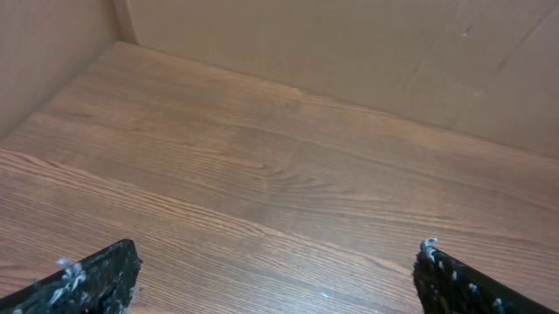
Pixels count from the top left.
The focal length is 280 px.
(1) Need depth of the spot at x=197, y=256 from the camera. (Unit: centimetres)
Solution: That's 44.0 cm.
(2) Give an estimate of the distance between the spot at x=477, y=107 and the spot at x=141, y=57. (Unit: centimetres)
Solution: About 81.4 cm, straight-line.
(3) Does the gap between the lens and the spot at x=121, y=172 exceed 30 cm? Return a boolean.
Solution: True
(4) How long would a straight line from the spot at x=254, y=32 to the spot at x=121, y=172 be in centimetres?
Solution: About 40.5 cm.
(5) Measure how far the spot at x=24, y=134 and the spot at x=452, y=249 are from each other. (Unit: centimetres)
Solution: Approximately 81.8 cm.
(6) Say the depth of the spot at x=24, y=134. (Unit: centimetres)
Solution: About 53.3 cm from the camera.
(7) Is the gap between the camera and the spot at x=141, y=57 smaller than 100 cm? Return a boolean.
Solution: True
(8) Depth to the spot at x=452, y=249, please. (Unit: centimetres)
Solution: Looks like 50.1 cm.
